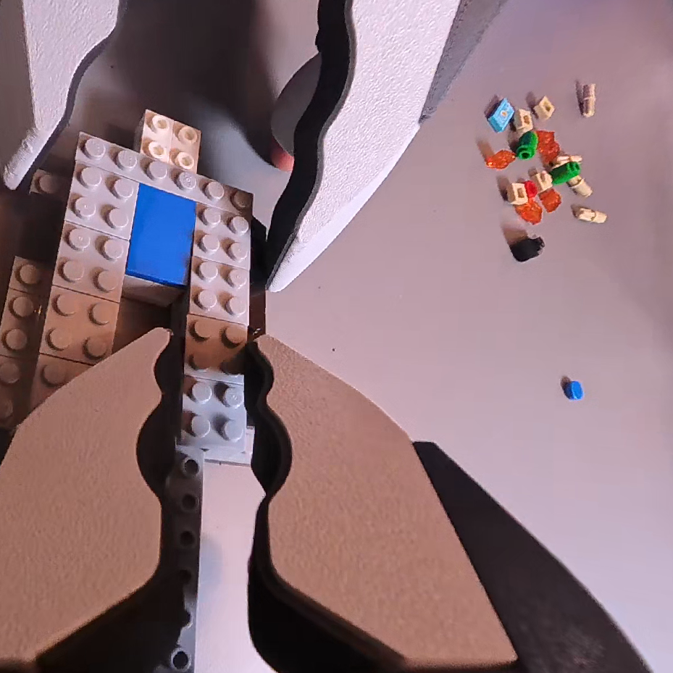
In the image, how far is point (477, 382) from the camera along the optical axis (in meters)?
0.234

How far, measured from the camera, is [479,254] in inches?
9.98

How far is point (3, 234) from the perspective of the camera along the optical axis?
13.1 centimetres

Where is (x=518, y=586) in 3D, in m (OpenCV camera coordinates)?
(0.021, 0.031, 0.076)

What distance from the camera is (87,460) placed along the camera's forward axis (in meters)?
0.082

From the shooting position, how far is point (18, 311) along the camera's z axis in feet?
0.404

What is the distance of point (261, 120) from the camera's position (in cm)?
19.5

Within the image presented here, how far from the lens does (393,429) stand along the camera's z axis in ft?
0.328

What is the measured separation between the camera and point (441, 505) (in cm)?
8.6

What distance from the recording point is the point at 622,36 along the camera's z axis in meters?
0.387
